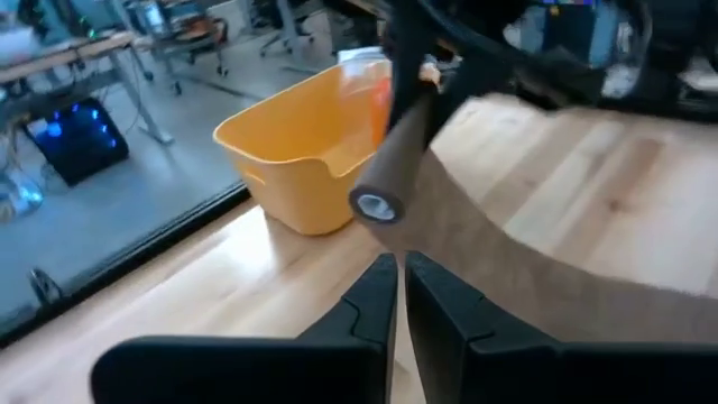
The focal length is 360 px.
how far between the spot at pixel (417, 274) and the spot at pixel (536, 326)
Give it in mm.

267

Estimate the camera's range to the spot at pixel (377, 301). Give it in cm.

7.2

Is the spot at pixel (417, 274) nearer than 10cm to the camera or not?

Yes

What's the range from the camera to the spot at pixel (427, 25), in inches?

7.9

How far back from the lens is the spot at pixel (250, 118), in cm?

49.3

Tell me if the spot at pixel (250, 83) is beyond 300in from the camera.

No

